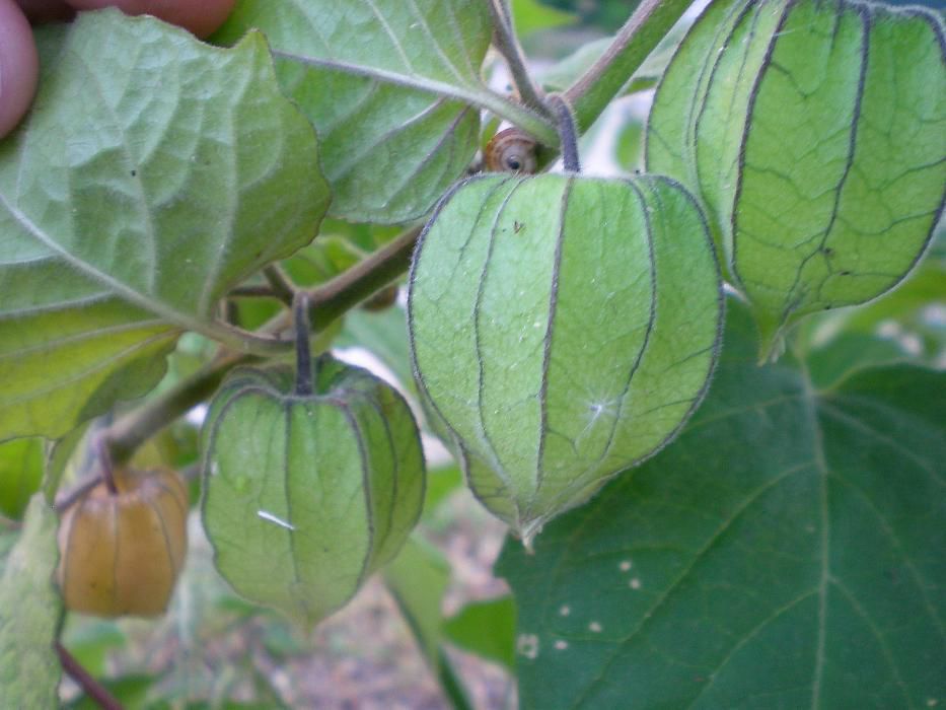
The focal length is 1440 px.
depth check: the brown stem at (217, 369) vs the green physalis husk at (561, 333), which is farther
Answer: The brown stem.
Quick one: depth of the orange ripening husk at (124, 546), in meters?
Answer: ~0.221 meters.
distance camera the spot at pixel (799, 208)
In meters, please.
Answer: ~0.164 meters.
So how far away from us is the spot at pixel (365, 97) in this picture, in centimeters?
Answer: ~18.1 centimeters.
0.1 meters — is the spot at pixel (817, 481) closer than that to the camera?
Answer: No.
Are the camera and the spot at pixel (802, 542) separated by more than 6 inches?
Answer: Yes.
